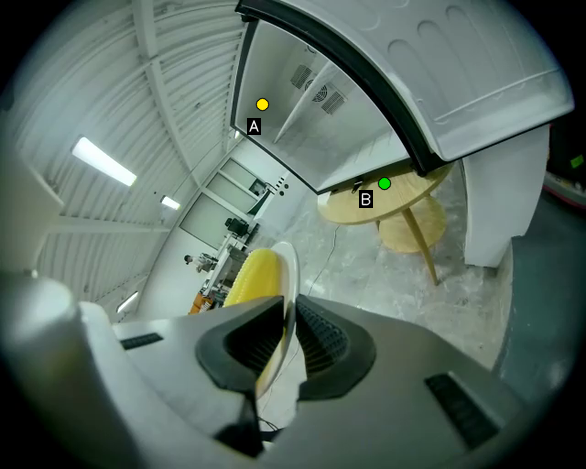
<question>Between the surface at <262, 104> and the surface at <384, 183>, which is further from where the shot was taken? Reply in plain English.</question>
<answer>Comparing the surface at <384, 183> with the surface at <262, 104>, the object at greater depth is the surface at <262, 104>.</answer>
